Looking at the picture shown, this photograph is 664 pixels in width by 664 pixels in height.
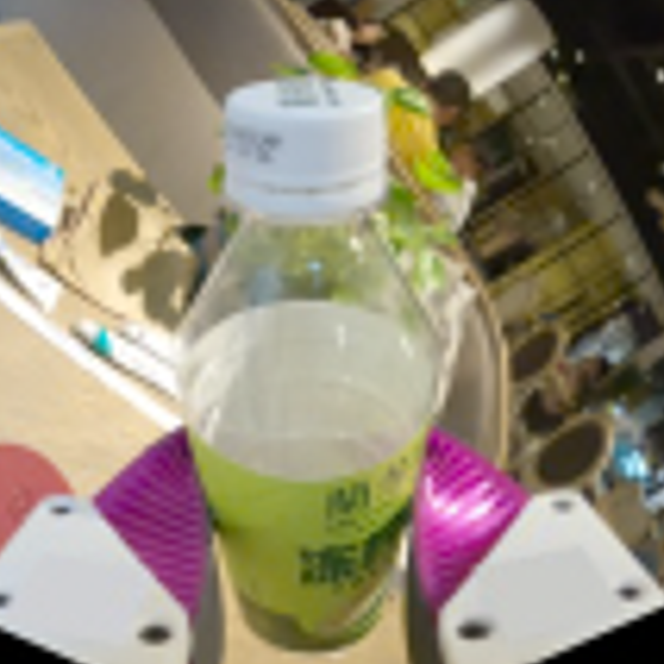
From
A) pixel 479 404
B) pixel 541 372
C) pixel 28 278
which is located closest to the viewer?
pixel 28 278

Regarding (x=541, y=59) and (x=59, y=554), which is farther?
(x=541, y=59)

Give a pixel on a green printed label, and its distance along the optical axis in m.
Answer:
[316, 548], 0.110 m

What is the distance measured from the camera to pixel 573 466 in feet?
8.215

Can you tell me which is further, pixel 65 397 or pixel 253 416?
pixel 65 397

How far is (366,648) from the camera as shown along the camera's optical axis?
0.511 metres

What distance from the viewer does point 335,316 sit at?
92 millimetres

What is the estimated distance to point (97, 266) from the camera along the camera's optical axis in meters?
0.430

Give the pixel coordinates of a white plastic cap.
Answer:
(310, 134)

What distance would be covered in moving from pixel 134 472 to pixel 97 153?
50.0cm

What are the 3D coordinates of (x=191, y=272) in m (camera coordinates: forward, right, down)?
(0.520, -0.137, -0.055)

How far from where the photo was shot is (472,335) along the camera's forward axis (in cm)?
168.5

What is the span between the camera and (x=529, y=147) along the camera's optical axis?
5.660 m

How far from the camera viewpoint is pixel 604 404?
18.613ft

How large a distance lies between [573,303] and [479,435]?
5.398 metres

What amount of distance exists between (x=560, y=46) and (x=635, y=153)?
4.518 ft

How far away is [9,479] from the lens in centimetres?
29.0

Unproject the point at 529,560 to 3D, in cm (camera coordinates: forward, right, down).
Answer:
(8.6, 3.4, 4.2)

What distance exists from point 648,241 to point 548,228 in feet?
4.087

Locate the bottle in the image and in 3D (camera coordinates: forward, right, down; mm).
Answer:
(316, 391), at (92, -3, 10)
